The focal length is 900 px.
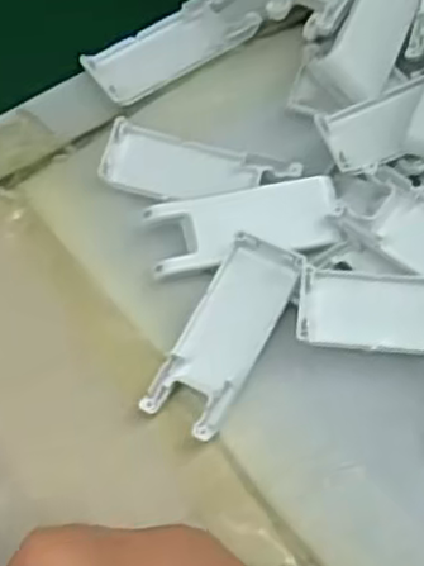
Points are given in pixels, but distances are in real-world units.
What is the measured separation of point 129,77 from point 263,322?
173 millimetres

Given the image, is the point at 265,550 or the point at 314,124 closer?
the point at 265,550

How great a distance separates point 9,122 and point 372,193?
0.688 feet

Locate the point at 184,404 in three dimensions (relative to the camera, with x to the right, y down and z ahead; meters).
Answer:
(-0.014, 0.060, 0.439)

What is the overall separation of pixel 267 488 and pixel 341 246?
0.429ft

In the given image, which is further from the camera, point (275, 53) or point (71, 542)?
point (275, 53)

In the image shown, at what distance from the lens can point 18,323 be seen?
1.511 ft

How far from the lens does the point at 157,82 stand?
53.1cm

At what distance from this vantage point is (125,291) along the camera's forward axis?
0.470 metres

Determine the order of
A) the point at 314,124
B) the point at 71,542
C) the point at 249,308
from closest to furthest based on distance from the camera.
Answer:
the point at 71,542 → the point at 249,308 → the point at 314,124

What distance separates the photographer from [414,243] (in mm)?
463

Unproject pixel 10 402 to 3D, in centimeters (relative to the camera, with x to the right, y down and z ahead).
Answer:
(-10.0, 5.9, 44.0)

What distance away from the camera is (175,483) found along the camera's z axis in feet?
1.376

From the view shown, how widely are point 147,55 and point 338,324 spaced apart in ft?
0.664

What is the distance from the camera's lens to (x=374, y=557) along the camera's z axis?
0.411m

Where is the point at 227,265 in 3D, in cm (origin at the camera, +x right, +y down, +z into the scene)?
(0.8, -0.8, 46.1)

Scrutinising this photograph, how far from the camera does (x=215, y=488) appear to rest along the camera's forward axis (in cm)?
42.1

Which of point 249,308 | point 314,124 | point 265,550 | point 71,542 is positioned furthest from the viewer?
point 314,124

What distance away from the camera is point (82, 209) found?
0.490 meters

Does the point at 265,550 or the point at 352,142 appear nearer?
the point at 265,550

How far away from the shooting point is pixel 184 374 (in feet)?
1.443

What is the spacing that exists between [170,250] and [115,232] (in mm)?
32

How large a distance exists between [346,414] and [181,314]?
0.098 meters
